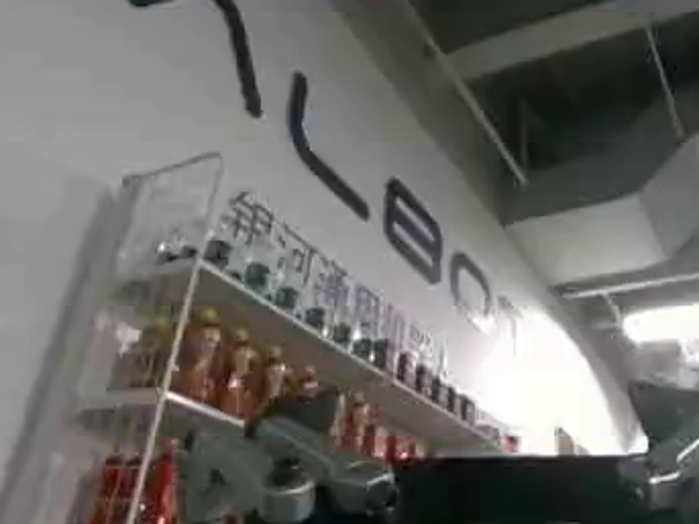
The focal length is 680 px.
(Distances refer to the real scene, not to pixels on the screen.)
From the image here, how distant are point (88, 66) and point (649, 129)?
9.161ft

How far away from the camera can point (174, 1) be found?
6.121 feet

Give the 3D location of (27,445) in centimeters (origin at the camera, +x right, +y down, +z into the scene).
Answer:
(-53.7, 31.0, 125.1)

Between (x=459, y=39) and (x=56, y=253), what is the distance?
2277mm

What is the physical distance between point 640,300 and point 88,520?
155.89 inches

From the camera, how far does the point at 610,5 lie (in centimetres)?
267.8

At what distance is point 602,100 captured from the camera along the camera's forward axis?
11.600 ft

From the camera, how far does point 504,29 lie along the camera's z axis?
2957 mm

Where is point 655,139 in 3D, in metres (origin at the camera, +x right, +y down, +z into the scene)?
(1.589, -0.635, 3.296)

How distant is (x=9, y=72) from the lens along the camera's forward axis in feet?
4.63

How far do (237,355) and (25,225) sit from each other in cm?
46.7

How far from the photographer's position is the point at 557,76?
3457 mm

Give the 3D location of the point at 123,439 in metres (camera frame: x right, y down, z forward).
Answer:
(-0.397, 0.316, 1.296)

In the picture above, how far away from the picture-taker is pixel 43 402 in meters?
1.29

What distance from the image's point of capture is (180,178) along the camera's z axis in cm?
162.6

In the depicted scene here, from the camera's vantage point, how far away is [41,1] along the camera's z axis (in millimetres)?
1517

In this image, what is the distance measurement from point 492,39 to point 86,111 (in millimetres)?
2037

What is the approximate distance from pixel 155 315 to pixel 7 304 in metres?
0.25
